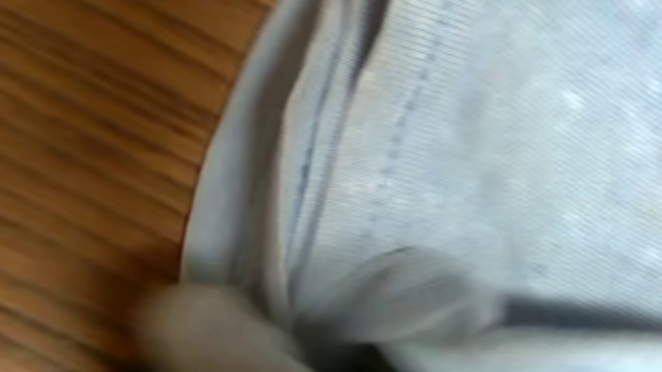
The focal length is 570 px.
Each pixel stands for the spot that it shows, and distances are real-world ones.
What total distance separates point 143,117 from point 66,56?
1.6cm

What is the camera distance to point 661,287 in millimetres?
108

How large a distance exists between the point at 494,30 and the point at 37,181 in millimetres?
81

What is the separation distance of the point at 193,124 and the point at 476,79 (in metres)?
0.048

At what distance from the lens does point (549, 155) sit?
101 millimetres

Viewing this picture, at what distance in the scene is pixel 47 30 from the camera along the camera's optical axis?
8.6 centimetres

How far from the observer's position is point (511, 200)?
100 mm

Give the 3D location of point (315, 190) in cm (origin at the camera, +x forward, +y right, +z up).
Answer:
(9.4, -0.3, -0.1)

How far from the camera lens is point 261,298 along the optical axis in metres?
0.095

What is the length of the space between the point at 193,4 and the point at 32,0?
0.085 feet

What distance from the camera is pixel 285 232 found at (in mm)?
94

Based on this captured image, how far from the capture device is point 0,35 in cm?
8.5

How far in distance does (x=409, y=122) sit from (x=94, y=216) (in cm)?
5.5

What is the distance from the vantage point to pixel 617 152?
10.5 cm

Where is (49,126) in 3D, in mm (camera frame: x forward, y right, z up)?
(88, -46, 10)

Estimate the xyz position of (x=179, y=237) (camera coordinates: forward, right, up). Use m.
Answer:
(0.095, -0.026, -0.009)

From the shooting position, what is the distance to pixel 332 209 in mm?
95
